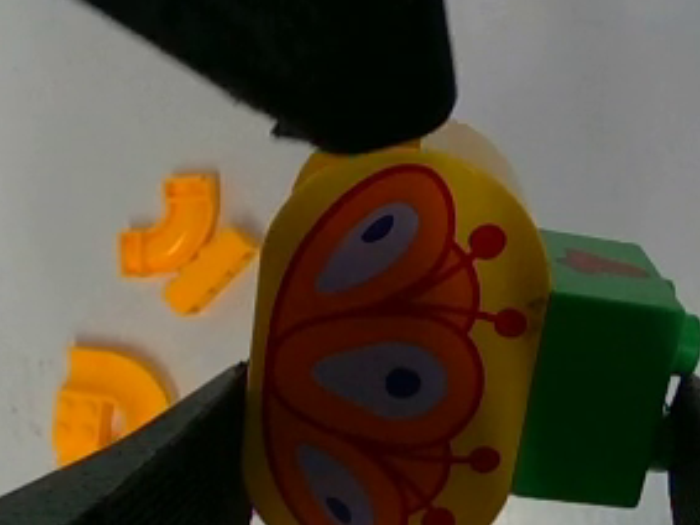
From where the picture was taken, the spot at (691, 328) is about 5.3 in away.
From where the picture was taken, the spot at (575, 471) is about 5.3 in away.
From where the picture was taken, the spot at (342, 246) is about 5.0 in away.
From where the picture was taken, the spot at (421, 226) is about 4.9 in away.
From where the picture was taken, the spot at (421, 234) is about 5.0 in away.
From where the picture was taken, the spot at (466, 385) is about 5.2 in away.
